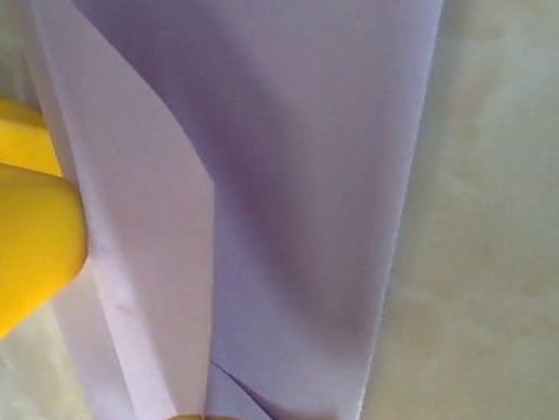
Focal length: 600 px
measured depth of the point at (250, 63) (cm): 8.8
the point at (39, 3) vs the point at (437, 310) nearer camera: point at (437, 310)
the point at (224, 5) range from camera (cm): 8.9
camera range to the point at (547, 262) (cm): 7.0
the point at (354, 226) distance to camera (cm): 8.3
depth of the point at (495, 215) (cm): 7.2
